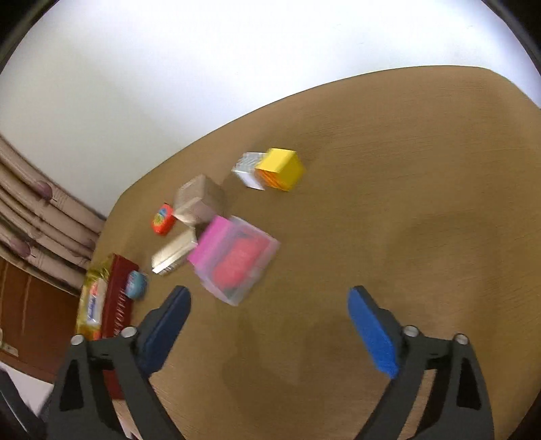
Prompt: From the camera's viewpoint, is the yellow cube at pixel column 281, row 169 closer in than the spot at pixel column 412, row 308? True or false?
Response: False.

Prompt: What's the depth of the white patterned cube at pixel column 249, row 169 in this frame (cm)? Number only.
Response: 19.9

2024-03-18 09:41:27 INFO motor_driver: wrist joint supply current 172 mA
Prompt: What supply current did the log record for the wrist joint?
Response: 172 mA

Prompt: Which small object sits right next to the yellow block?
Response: a white patterned block

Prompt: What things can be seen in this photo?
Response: A brown table with several small colourful blocks and objects on it, a red box at the left, two gripper fingers and a white wall.

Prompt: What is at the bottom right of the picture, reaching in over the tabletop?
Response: a black gripper finger with a blue tip

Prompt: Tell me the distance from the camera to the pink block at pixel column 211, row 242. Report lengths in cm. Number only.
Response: 19.2

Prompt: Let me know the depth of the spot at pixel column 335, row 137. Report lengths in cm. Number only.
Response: 20.1

